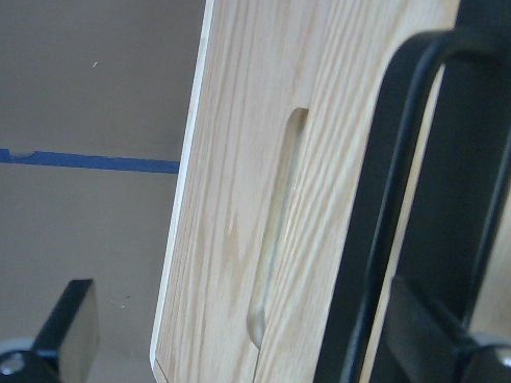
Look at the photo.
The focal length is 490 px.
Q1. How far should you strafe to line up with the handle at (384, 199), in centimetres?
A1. right 3.7

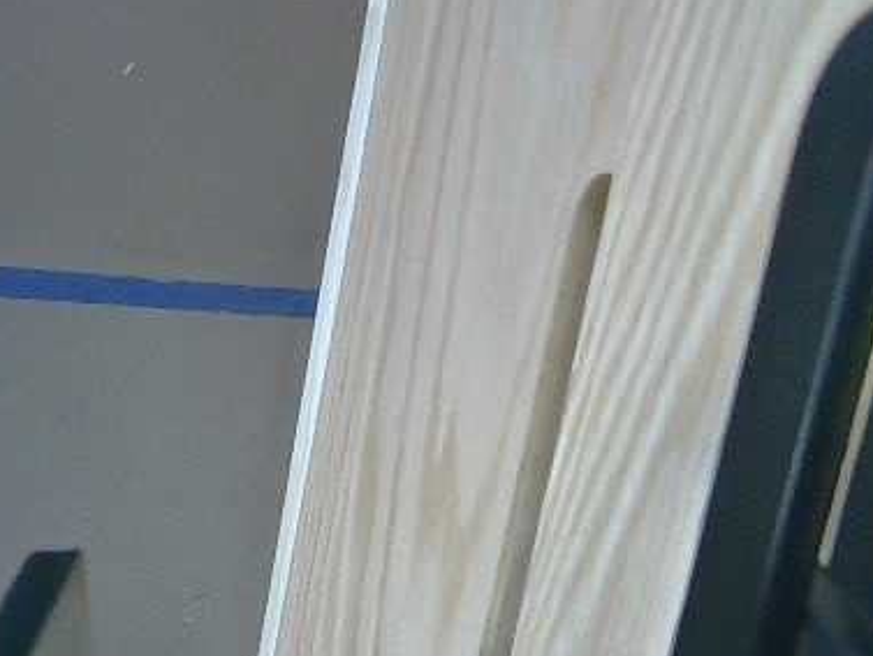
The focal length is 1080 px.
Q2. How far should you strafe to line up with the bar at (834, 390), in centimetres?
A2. right 4.3

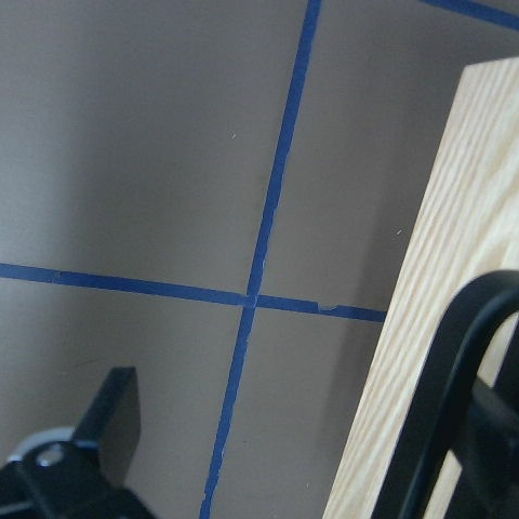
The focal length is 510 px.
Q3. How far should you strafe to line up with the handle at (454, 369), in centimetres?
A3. right 3.7

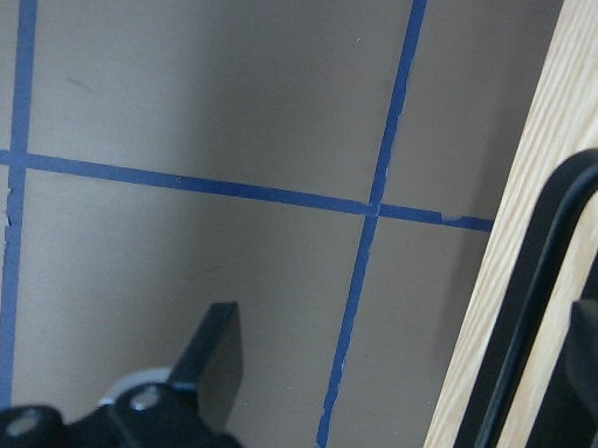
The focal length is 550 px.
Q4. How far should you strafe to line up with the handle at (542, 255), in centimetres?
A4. right 3.6

